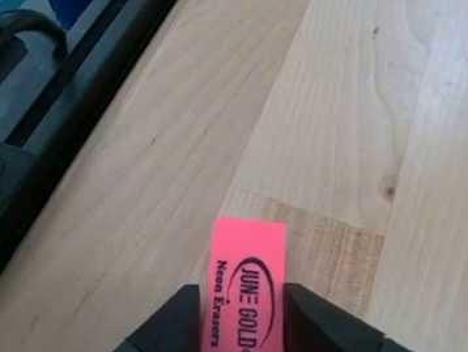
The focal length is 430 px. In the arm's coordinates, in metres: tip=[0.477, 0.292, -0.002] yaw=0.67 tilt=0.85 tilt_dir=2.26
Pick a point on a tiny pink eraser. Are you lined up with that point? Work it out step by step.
Tiny pink eraser: pixel (246, 321)
Spot straight below the gripper: (247, 306)
Error right in the image ≈ -0.001 m
Error up in the image ≈ -0.006 m
Image right, in the arm's axes = (cos(yaw), sin(yaw)) = (cos(0.67), sin(0.67)) = (0.784, 0.621)
Image up, in the arm's axes = (-sin(yaw), cos(yaw)) = (-0.621, 0.784)
Move = error right × image right + error up × image up = -0.001 × (0.784, 0.621) + (-0.006) × (-0.621, 0.784) = (0.003, -0.005) m
New position = tip + move = (0.477, 0.292) + (0.003, -0.005) = (0.480, 0.287) m
Distance to move = √(0.003² + (-0.005)²) = 0.006 m
Lined up (within 0.02 m)? 0.006 < 0.02, so yes
